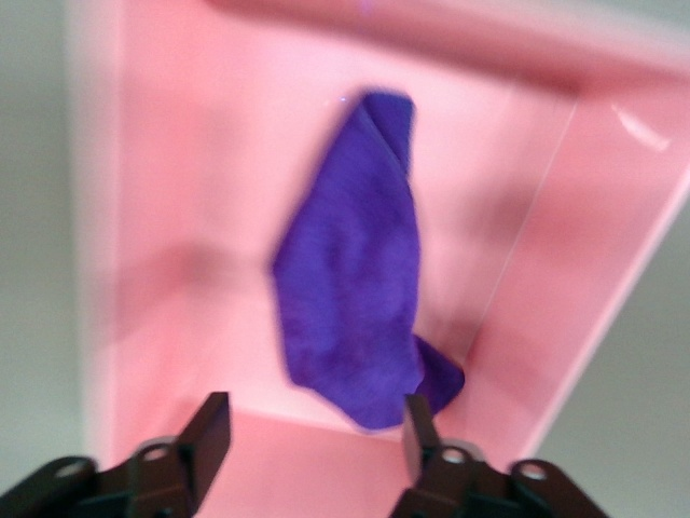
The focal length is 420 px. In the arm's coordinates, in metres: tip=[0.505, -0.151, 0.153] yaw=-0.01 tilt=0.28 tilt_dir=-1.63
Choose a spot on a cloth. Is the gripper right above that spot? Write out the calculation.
Cloth: pixel (350, 291)
Where the gripper would land: (331, 278)
Gap right in the image: about 0.013 m
Gap up in the image: about -0.009 m
Image right, in the arm's axes = (cos(yaw), sin(yaw)) = (cos(-0.01), sin(-0.01)) = (1.000, -0.010)
Image up, in the arm's axes = (-sin(yaw), cos(yaw)) = (0.010, 1.000)
Move = gap right * image right + gap up * image up = 0.013 * (1.000, -0.010) + (-0.009) * (0.010, 1.000) = (0.013, -0.009) m
Target = tip + move = (0.505, -0.151) + (0.013, -0.009) = (0.518, -0.160) m
Length of the move = sqrt(0.013^2 + (-0.009)^2) = 0.016 m
Lined up (within 0.02 m)? 0.016 < 0.02, so yes
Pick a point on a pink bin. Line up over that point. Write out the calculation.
Pink bin: pixel (604, 216)
Where the gripper would land: (331, 278)
Gap right in the image: about 0.143 m
Gap up in the image: about 0.056 m
Image right, in the arm's axes = (cos(yaw), sin(yaw)) = (cos(-0.01), sin(-0.01)) = (1.000, -0.010)
Image up, in the arm's axes = (-sin(yaw), cos(yaw)) = (0.010, 1.000)
Move = gap right * image right + gap up * image up = 0.143 * (1.000, -0.010) + 0.056 * (0.010, 1.000) = (0.144, 0.055) m
Target = tip + move = (0.505, -0.151) + (0.144, 0.055) = (0.649, -0.096) m
Length of the move = sqrt(0.144^2 + 0.055^2) = 0.154 m
Already lined up (within 0.02 m)? 0.154 >= 0.02, so no
